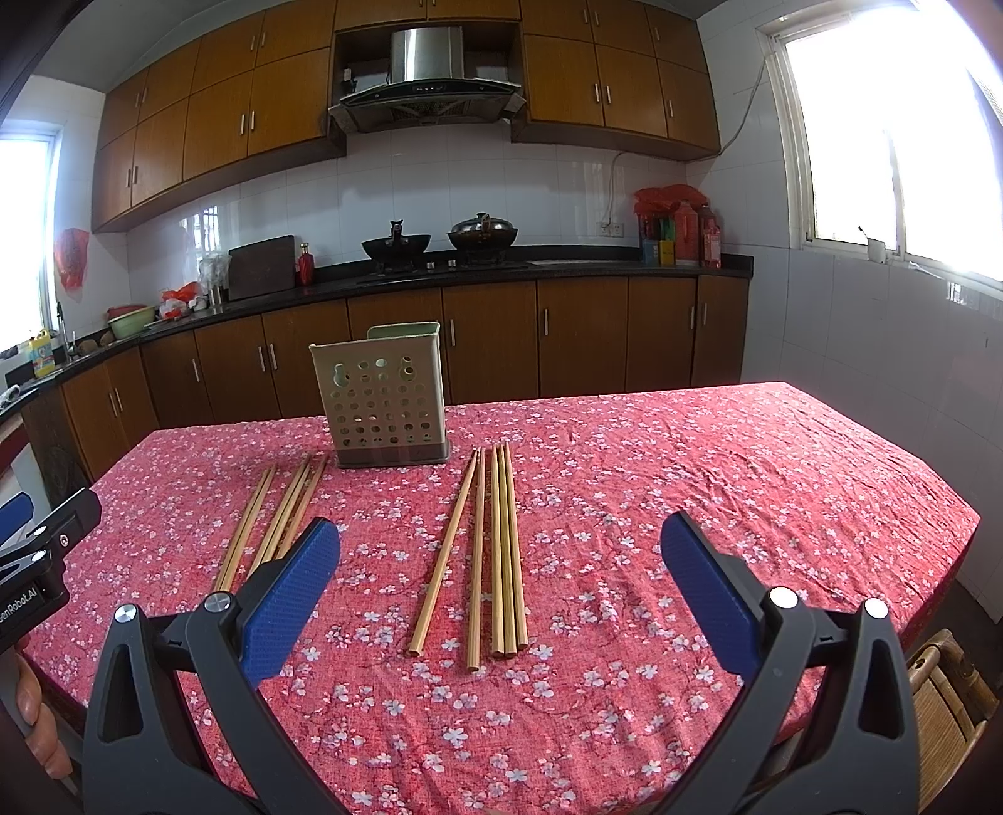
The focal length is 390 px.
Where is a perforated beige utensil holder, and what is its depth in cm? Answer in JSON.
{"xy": [381, 383], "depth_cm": 37.9}
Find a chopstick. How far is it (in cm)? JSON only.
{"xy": [415, 646], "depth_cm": 20.2}
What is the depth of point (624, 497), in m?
0.345
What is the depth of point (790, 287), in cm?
139.5
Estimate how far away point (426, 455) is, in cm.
41.9
